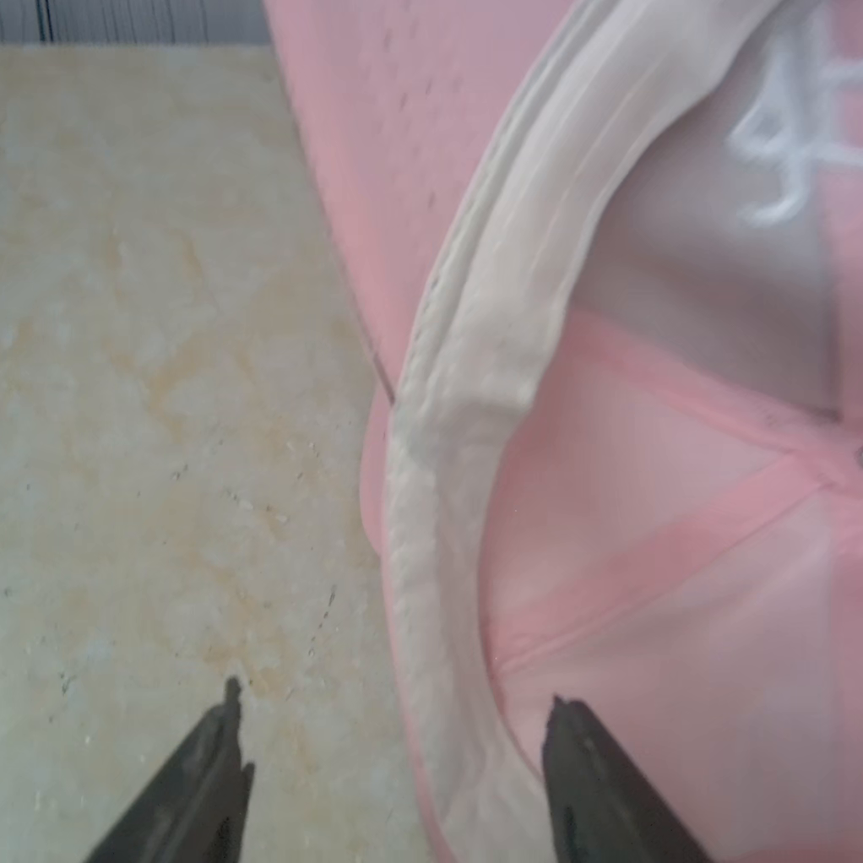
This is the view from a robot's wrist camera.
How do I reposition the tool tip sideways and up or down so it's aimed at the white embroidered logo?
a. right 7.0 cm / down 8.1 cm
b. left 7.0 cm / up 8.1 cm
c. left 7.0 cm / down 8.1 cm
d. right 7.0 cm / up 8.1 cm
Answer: d.
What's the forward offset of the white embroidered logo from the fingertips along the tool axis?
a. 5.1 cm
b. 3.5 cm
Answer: a.
